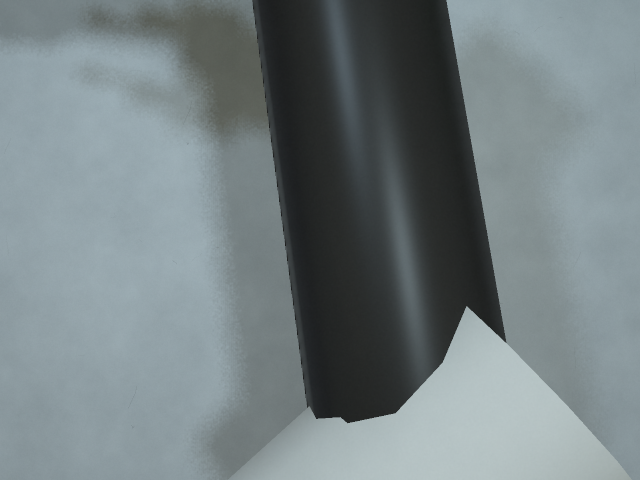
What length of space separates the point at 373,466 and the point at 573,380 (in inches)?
17.38

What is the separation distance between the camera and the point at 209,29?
1.755 ft

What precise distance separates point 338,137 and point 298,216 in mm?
26

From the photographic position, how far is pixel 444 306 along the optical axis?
16.7 centimetres

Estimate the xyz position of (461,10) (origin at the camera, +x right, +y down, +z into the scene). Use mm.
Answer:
(120, -195, 535)

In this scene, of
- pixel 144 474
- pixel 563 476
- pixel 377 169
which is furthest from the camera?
pixel 144 474

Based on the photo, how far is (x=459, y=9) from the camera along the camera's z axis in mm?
535

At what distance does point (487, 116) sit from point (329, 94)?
393 mm

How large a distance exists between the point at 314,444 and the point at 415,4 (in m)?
0.126

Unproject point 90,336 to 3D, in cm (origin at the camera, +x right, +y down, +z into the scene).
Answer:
(-19.7, 8.3, 54.1)

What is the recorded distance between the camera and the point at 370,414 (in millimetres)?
165

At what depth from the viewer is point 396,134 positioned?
171mm

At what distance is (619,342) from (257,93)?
377 mm

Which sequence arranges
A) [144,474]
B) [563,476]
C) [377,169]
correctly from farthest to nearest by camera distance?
[144,474] → [377,169] → [563,476]

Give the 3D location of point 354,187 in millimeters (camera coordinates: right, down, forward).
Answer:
(9, -14, 171)

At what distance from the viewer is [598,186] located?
1.766 feet

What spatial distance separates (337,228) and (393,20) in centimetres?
6.0

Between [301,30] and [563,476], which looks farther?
[301,30]

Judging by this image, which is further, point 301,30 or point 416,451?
point 301,30

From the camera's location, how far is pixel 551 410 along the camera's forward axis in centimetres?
14.9

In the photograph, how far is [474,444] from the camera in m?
0.152

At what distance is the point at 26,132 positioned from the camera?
53.7cm

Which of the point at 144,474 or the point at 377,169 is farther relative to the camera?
the point at 144,474
